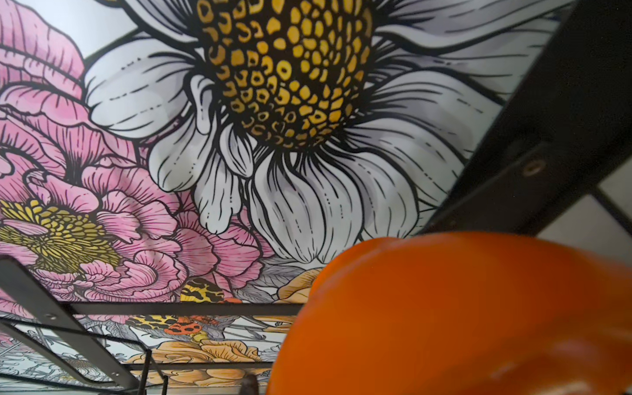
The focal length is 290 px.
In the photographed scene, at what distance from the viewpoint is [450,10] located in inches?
5.60

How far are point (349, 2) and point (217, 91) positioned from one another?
7.0 centimetres

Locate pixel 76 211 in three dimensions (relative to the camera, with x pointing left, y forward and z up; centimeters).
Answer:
(17.3, 18.6, -0.9)

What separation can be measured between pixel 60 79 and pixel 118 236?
0.399 feet

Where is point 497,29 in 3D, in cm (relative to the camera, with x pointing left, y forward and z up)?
(-7.8, 15.2, 6.9)

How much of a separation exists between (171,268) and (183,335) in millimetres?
162

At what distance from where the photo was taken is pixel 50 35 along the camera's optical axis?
117 mm

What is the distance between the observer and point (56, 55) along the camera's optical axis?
122 millimetres

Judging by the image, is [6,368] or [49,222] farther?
[6,368]

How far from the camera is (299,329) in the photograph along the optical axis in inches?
2.96

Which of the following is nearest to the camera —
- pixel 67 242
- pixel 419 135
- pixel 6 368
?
pixel 419 135

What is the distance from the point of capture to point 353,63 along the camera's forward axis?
0.150m

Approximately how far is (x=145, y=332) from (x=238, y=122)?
12.85 inches

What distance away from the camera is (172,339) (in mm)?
364

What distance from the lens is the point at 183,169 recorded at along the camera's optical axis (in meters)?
0.175

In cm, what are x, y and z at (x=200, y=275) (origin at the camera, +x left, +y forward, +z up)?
(11.2, 26.2, -7.1)

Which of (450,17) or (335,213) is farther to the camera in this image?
(335,213)

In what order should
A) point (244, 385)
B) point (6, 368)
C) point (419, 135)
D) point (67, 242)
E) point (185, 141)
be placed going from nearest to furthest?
point (244, 385) → point (185, 141) → point (419, 135) → point (67, 242) → point (6, 368)

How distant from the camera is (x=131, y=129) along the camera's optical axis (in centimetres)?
15.2

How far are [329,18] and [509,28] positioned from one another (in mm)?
81

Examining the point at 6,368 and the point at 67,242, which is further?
the point at 6,368

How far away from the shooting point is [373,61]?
151mm
